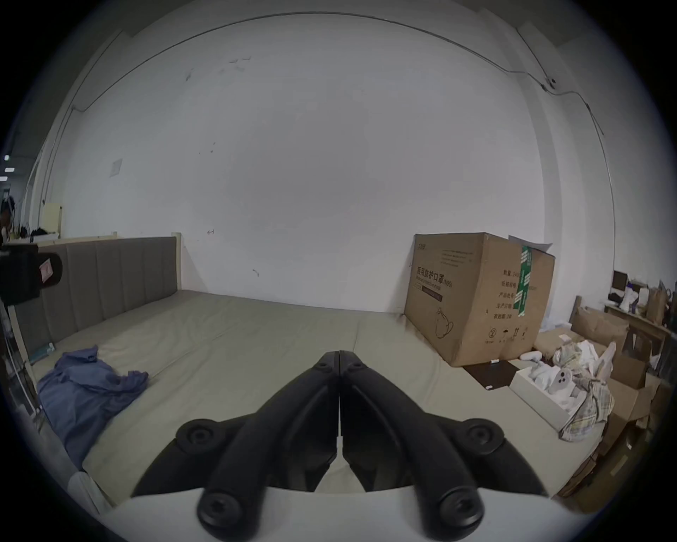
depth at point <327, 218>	1.112 m.
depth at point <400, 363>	0.632 m.
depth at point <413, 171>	1.073 m.
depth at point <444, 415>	0.380 m.
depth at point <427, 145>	1.040 m.
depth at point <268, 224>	1.100 m.
